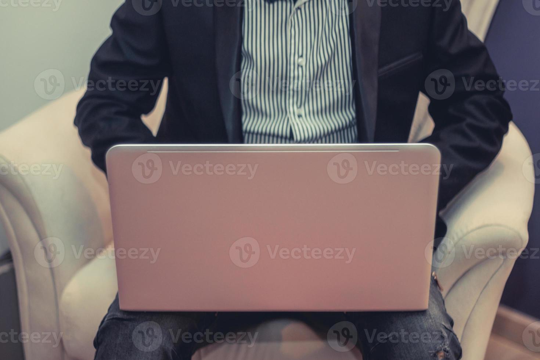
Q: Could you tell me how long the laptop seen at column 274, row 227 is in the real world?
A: Approx. 345 mm
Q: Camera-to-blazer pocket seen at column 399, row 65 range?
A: Approx. 1184 mm
